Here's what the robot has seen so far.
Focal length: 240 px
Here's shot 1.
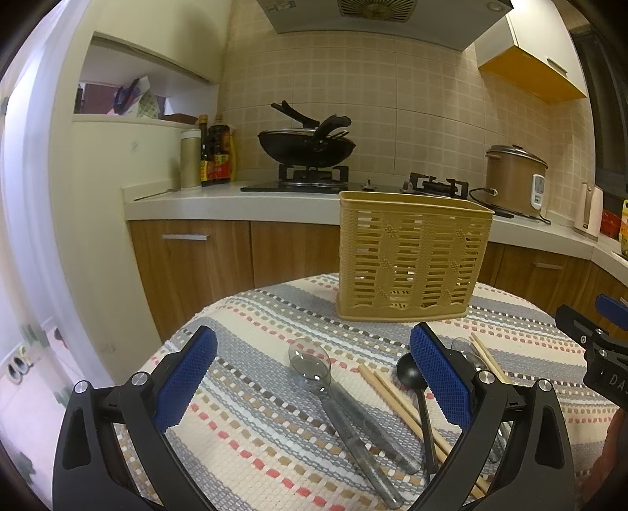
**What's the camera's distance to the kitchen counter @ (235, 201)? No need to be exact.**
approximately 0.47 metres

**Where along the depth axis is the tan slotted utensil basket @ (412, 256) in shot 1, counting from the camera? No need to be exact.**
approximately 0.25 metres

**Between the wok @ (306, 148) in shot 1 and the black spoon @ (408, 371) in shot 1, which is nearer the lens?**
the black spoon

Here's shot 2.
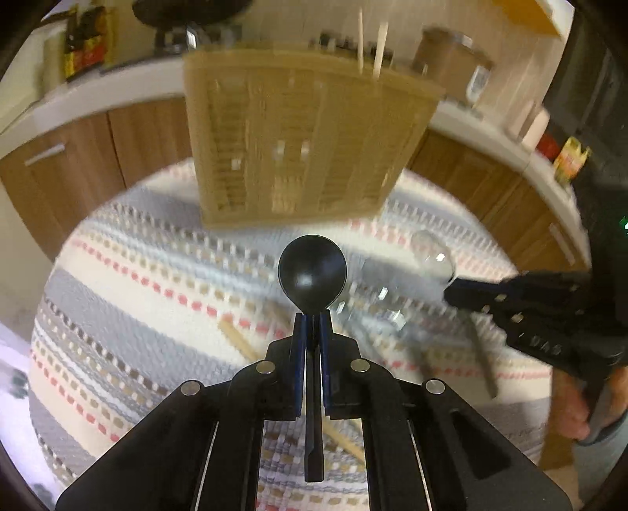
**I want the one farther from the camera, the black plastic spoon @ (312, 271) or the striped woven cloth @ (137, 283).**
the striped woven cloth

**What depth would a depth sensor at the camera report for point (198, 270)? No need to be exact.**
approximately 0.18 metres

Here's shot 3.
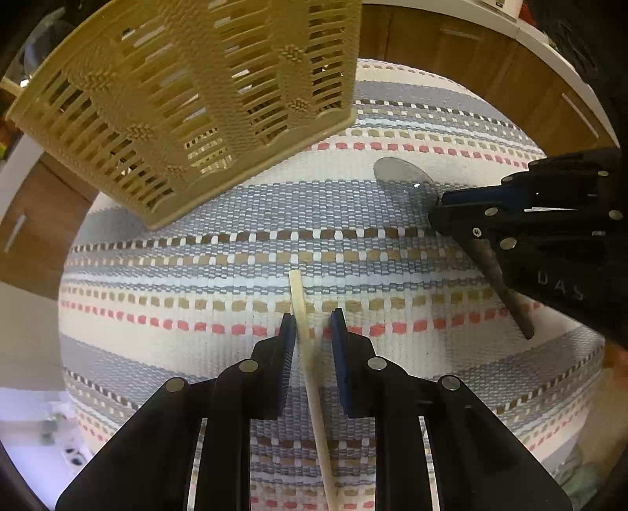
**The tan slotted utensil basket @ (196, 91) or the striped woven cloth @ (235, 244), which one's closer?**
the tan slotted utensil basket

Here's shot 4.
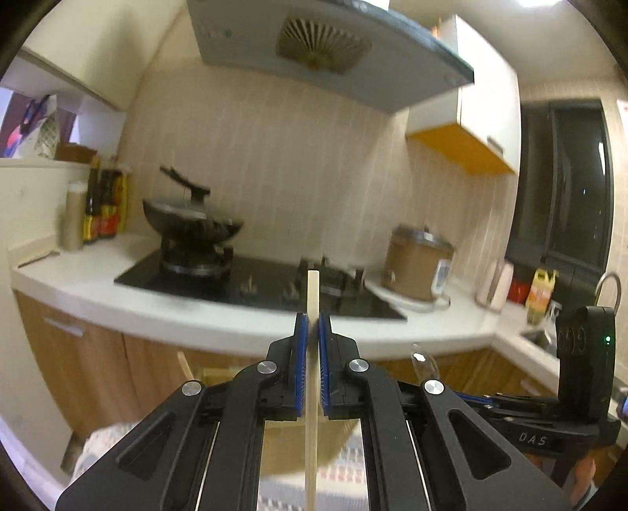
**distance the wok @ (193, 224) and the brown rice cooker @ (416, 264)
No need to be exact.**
approximately 0.70 metres

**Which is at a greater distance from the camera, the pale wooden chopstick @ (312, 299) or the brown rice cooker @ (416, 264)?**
the brown rice cooker

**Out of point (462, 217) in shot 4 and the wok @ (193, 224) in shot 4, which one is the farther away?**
point (462, 217) in shot 4

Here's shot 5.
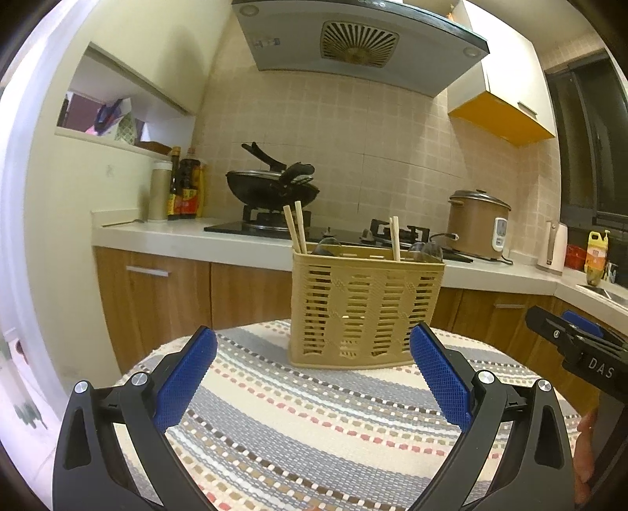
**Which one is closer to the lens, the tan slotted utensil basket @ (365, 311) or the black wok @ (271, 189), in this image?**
the tan slotted utensil basket

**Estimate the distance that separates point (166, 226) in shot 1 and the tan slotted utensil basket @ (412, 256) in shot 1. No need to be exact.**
approximately 0.56 metres

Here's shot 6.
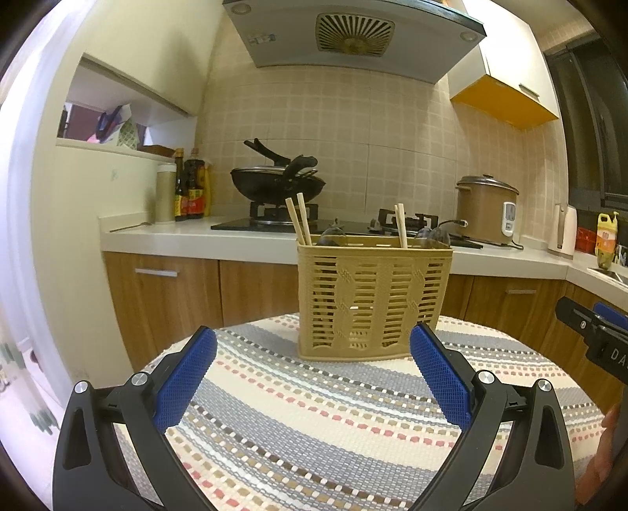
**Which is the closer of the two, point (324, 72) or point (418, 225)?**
point (418, 225)

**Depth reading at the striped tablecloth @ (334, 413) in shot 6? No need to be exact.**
approximately 0.20 metres

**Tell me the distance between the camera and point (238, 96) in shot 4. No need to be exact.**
approximately 0.77 metres

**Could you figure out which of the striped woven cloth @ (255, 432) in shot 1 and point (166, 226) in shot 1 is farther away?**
point (166, 226) in shot 1

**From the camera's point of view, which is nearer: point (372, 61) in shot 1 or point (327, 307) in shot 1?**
point (327, 307) in shot 1

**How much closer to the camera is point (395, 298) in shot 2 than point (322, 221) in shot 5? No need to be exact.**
0.85 metres

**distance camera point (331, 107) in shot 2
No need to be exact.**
approximately 0.13 metres

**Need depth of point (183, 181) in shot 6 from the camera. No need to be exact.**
approximately 0.80 metres

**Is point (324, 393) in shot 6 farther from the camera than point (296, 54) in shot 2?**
yes

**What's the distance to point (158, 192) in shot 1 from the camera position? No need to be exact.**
approximately 0.63 metres

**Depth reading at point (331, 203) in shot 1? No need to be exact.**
approximately 0.45 metres

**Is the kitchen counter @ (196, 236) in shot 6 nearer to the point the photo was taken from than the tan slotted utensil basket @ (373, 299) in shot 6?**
no

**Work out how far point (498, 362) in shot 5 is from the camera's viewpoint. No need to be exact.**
approximately 0.27 metres

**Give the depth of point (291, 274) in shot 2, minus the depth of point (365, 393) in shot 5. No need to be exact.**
-0.11 metres

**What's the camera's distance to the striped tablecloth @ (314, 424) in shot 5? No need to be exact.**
approximately 0.19 metres

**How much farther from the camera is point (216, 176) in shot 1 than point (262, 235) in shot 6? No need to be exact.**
0.34 metres

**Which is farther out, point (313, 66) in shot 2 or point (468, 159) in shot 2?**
point (468, 159) in shot 2

